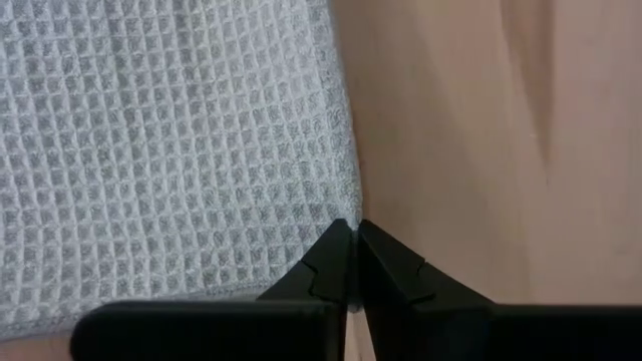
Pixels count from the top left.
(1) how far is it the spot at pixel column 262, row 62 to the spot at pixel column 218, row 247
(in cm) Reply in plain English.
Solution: About 7.1 centimetres apart.
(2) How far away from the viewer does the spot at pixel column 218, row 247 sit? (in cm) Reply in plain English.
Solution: Looks like 12.1 centimetres.
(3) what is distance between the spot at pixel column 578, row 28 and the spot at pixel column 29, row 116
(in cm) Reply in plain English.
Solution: It's about 23.8 centimetres.
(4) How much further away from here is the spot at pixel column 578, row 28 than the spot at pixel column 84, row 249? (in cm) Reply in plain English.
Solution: 3.9 centimetres more distance.
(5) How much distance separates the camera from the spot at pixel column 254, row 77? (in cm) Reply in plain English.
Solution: 12.3 centimetres.
